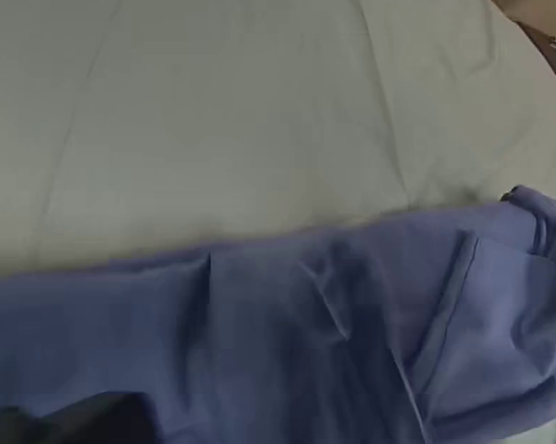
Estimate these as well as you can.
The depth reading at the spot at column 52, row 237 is 18.0 cm.
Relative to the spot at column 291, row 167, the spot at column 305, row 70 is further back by 4.4 cm.
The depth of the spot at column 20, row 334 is 15.0 cm.
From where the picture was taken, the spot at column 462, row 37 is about 44.6 cm away.
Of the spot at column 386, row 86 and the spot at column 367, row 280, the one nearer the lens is the spot at column 367, row 280.
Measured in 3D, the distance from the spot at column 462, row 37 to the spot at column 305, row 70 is 29.0 cm.
